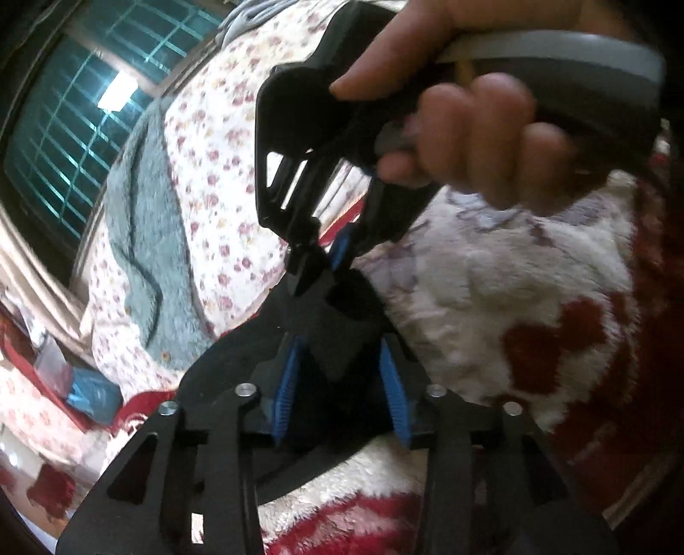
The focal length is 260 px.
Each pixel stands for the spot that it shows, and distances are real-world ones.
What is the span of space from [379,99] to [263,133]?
5.0 centimetres

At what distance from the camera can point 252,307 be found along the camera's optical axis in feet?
1.667

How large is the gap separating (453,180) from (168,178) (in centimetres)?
62.8

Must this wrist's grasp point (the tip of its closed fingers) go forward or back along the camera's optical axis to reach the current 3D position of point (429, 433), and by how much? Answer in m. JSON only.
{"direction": "back", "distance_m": 0.067}

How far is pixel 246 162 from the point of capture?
49.2 cm

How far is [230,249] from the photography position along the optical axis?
498mm

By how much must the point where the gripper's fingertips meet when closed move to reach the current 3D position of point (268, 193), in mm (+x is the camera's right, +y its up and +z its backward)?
(-37, 80, -1)

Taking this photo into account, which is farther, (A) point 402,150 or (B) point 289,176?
(B) point 289,176

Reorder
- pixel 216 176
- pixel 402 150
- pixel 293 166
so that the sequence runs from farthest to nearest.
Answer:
pixel 216 176 > pixel 293 166 > pixel 402 150

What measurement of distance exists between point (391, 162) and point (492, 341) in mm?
95

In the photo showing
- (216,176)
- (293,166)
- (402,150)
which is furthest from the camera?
(216,176)

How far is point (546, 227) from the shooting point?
11.4 cm

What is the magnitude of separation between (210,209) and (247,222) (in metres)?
0.104

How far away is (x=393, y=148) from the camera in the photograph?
0.290ft

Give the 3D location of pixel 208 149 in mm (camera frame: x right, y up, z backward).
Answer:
(-289, 289, -482)

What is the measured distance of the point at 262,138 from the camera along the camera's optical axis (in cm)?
9.8

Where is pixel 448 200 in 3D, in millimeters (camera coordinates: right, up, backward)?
(93, 67, -202)

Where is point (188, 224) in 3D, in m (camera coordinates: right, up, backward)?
(-0.339, 0.124, -0.516)

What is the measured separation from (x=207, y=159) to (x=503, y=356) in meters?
0.612

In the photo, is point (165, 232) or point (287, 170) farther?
point (165, 232)

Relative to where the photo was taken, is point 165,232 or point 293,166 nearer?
point 293,166

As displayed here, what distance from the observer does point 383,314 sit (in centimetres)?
17.4

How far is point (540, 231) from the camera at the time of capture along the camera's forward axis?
0.115 metres

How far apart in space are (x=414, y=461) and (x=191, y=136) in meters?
0.674

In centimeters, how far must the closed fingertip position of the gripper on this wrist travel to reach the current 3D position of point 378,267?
10.2

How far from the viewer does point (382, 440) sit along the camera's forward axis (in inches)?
4.78

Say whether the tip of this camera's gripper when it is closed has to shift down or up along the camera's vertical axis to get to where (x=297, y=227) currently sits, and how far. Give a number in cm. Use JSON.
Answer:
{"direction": "up", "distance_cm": 6.4}
